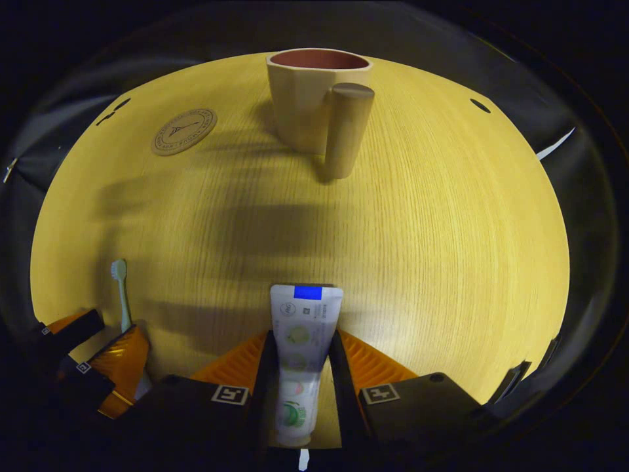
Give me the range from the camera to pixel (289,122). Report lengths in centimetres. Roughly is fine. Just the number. 15
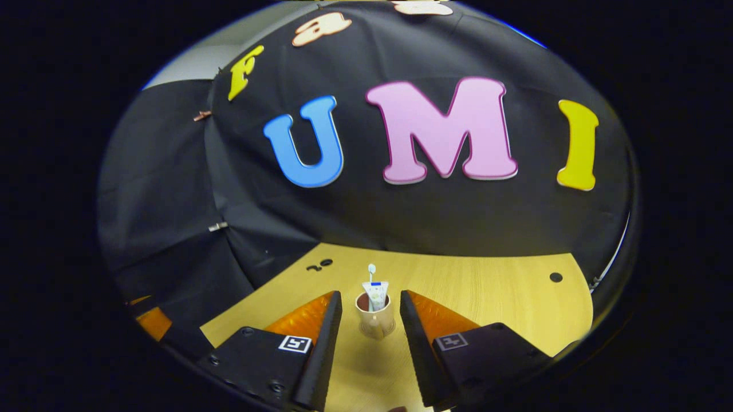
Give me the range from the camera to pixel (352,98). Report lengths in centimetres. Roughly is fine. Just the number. 42
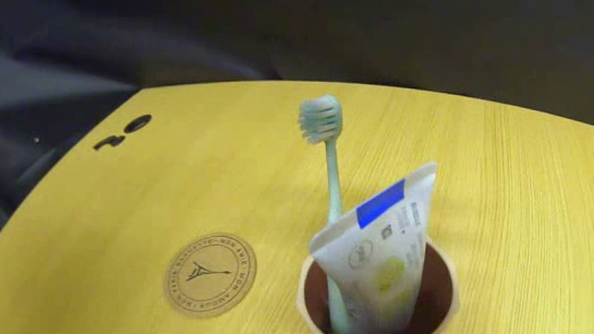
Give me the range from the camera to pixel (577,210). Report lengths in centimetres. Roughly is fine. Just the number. 25
